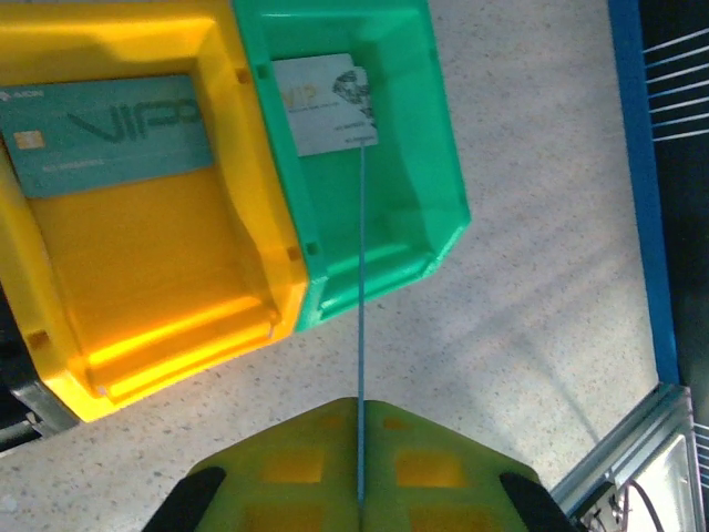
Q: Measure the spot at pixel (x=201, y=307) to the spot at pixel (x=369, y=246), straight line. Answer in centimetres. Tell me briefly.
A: Looks like 12.8 centimetres.
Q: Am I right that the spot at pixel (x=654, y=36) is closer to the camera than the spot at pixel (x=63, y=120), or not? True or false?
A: false
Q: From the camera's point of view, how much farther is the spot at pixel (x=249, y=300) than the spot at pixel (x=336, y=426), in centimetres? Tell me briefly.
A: Around 19.5 centimetres deeper.
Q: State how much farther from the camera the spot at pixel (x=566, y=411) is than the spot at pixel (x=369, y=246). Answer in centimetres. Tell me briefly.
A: It's 15.7 centimetres deeper.
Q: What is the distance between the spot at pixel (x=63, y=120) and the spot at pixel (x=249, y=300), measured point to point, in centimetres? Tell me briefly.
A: Somewhere around 13.9 centimetres.
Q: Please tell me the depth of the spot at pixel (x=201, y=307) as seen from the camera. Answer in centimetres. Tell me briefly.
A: Close to 26.7 centimetres.
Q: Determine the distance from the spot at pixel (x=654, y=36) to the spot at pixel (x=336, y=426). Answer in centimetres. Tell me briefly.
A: About 65.2 centimetres apart.
